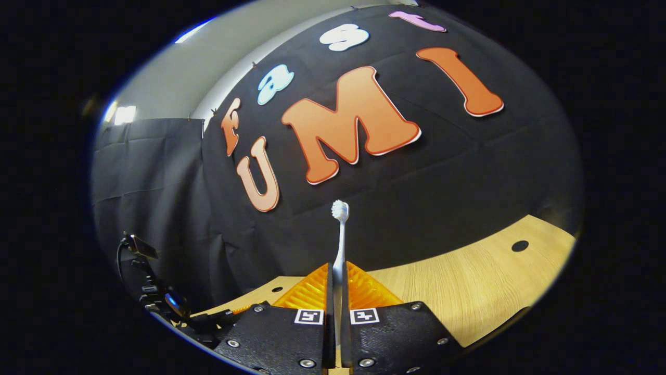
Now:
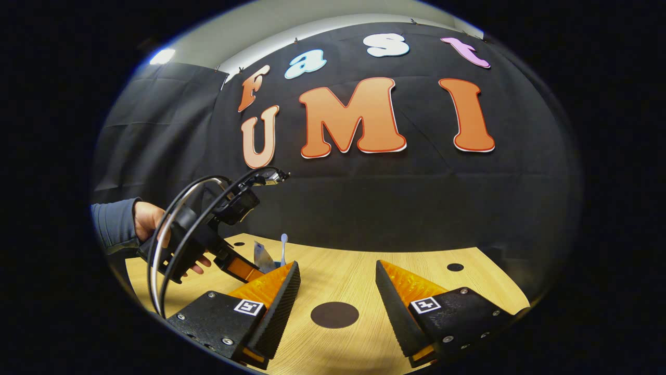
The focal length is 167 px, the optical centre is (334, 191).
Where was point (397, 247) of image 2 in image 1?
[452, 247]
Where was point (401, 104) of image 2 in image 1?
[392, 88]
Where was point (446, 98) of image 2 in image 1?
[432, 68]
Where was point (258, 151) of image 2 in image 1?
[262, 192]
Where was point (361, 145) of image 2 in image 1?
[370, 148]
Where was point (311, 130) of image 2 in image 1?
[309, 150]
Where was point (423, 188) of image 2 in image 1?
[458, 174]
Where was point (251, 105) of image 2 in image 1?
[237, 145]
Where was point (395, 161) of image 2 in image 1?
[416, 153]
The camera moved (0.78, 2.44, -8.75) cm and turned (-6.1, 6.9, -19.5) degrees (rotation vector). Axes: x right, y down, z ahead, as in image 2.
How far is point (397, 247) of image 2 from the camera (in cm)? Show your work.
Match in image 1: (452, 247)
Lens distortion: too large to triangulate
Estimated depth: about 51.9 cm
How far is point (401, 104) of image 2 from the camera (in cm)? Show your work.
Match in image 1: (392, 88)
Lens distortion: too large to triangulate
Estimated depth: about 42.5 cm
